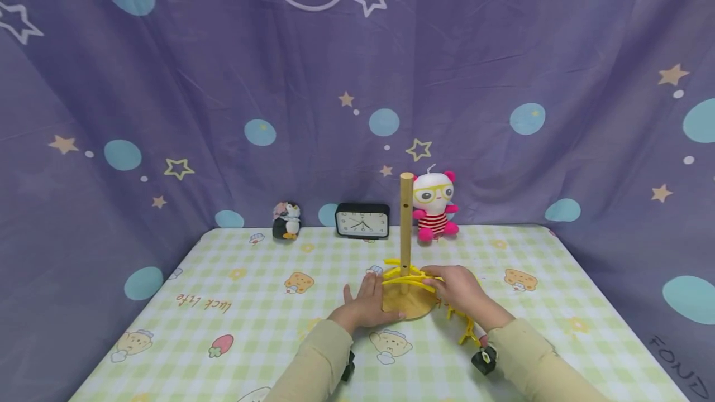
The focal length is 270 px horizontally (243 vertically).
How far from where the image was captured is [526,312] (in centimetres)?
53.4

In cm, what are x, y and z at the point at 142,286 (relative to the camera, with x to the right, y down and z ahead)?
(-49.6, 21.2, 59.4)

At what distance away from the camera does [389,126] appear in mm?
635

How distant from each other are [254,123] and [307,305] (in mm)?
476

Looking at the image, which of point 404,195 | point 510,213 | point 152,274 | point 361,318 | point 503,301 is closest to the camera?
point 404,195

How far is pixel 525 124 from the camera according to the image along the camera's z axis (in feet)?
1.896

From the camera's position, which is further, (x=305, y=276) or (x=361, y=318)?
(x=305, y=276)

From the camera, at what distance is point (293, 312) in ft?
1.858

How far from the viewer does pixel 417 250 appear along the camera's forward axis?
692 mm

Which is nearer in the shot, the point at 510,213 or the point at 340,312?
the point at 340,312

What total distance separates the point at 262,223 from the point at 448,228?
1.804 feet

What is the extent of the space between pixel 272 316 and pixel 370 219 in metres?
0.337

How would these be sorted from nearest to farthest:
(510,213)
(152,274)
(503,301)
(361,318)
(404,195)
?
(404,195), (361,318), (503,301), (152,274), (510,213)

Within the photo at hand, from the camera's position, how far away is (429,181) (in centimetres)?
66.7

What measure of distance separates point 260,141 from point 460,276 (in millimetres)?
559

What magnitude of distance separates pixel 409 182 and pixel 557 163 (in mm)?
445

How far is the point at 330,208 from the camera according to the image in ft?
2.560

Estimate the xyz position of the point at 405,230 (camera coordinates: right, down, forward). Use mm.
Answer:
(69, 56, 452)

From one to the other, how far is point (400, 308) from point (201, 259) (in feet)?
1.758

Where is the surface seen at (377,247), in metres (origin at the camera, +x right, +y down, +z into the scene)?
(0.032, 0.136, 0.701)

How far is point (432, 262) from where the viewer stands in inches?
25.70

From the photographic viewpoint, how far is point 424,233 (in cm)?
70.2
